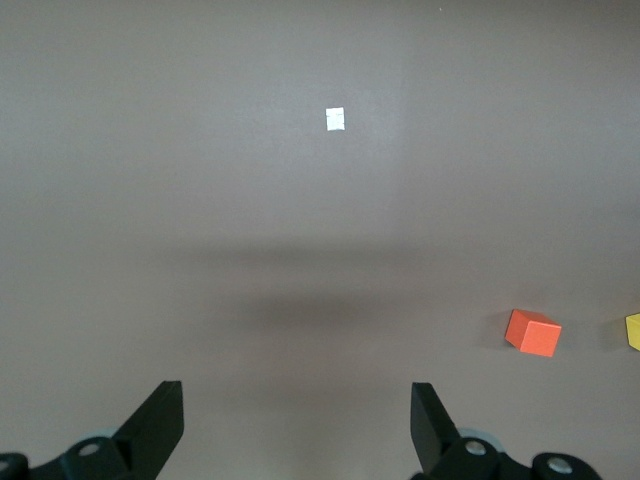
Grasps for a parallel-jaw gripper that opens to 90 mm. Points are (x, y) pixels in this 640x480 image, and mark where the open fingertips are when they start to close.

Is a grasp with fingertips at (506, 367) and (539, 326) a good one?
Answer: No

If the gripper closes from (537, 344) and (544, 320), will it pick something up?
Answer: No

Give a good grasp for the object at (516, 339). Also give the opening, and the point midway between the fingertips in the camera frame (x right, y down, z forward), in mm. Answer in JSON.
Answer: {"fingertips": [[522, 354], [541, 307]], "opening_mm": 78, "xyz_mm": [312, 130, 575]}

